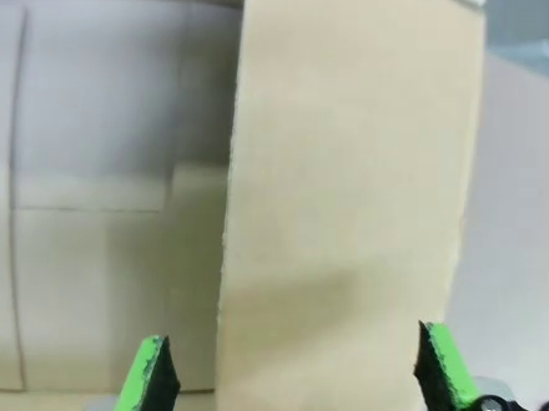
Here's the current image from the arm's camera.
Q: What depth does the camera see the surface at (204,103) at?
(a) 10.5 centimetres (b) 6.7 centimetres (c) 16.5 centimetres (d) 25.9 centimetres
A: d
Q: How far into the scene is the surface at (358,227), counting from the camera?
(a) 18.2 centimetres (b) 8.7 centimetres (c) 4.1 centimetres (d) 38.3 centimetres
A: a
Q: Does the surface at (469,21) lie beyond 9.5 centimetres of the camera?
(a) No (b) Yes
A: b
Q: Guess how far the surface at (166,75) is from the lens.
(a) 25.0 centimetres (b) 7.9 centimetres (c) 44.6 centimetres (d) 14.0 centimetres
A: a
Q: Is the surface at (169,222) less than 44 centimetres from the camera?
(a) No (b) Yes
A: b
